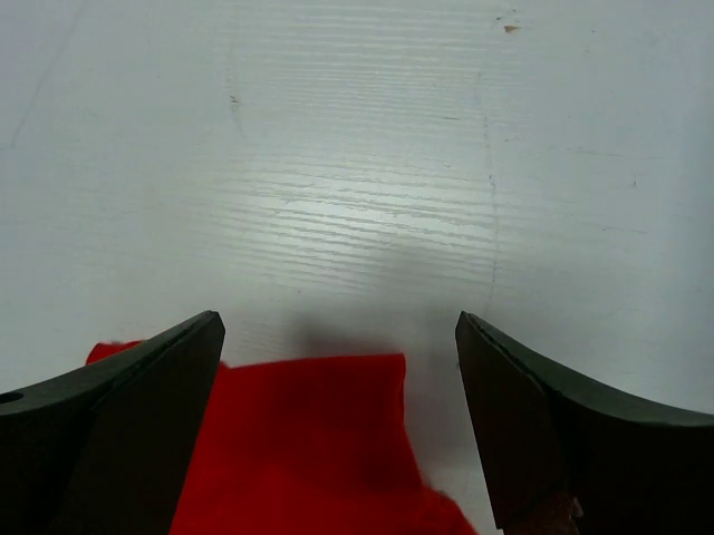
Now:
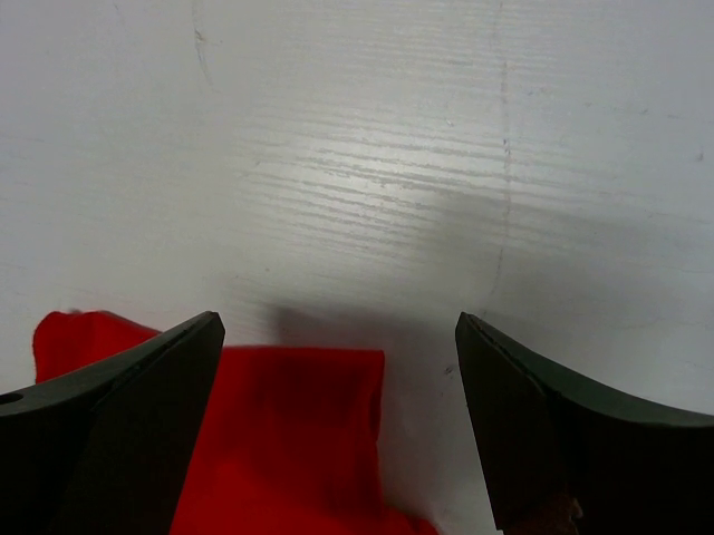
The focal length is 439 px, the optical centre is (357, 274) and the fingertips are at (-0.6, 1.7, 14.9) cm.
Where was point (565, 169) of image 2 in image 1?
[539, 198]
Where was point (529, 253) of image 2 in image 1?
[516, 264]
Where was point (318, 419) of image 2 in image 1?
[349, 419]
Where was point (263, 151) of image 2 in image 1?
[292, 191]
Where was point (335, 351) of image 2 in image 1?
[362, 358]
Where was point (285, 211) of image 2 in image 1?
[313, 241]
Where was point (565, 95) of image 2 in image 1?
[534, 141]
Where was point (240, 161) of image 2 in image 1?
[272, 200]
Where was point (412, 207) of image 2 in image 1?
[420, 232]
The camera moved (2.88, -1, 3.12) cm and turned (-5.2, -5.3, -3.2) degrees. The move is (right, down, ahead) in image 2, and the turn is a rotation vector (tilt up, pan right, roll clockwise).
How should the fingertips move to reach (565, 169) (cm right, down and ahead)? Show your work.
In image 1: (539, 198)
Lens distortion: small
Without the rotation = (539, 198) rotated by (5.2, 5.3, 3.2) degrees = (598, 164)
Shift in x = 598 - 565 = 33 px
Pixels from centre = 598 - 357 = 241 px
Depth = (focal length * move right - pixels from centre * move ahead) / shift = (439 * 2.88 - 241 * 3.12) / 33 = (1264.32 - 751.92) / 33 = 512.4 / 33 = 15.5 cm
Right of the camera = (x - centre x) * depth / focal length = (565 - 357) * 15.5 / 439 = 7.3 cm
Down from the camera = (y - centre y) * depth / focal length = (169 - 274) * 15.5 / 439 = -3.7 cm
From the fingertips = (right, down, depth) - fingertips = (7.3, -3.7, 15.5) - (-0.6, 1.7, 14.9) = (7.9, -5.4, 0.6) cm
Between the fingers? no
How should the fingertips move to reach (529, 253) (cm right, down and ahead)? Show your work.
In image 1: (516, 264)
Lens distortion: small
Without the rotation = (516, 264) rotated by (5.2, 5.3, 3.2) degrees = (566, 233)
Shift in x = 566 - 529 = 37 px
Pixels from centre = 566 - 357 = 209 px
Depth = (focal length * move right - pixels from centre * move ahead) / shift = (439 * 2.88 - 209 * 3.12) / 37 = (1264.32 - 652.08) / 37 = 612.24 / 37 = 16.5 cm
Right of the camera = (x - centre x) * depth / focal length = (529 - 357) * 16.5 / 439 = 6.5 cm
Down from the camera = (y - centre y) * depth / focal length = (253 - 274) * 16.5 / 439 = -0.8 cm
From the fingertips = (right, down, depth) - fingertips = (6.5, -0.8, 16.5) - (-0.6, 1.7, 14.9) = (7.1, -2.5, 1.6) cm
Between the fingers? no
